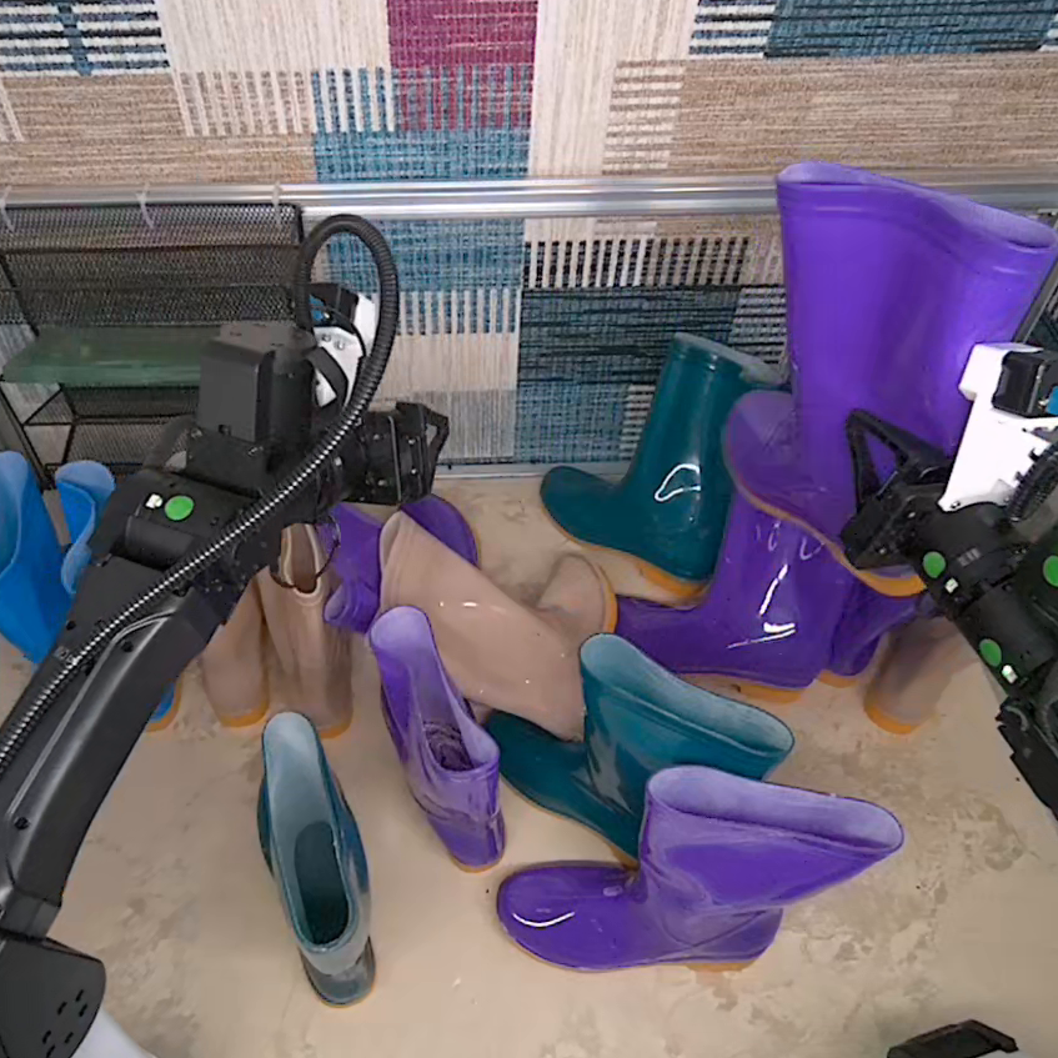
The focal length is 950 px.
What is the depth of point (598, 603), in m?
1.000
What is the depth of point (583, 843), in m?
0.899
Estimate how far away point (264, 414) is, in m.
0.533
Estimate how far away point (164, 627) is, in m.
0.479
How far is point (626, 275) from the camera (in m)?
1.063
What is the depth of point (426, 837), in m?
0.885
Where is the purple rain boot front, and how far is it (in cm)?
(766, 833), 63.7 cm
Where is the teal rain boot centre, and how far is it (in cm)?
(645, 716), 71.2 cm
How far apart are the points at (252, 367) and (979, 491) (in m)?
0.412
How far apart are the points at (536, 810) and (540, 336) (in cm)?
54.9
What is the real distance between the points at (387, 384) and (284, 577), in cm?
60.4
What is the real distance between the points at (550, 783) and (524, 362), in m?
0.520
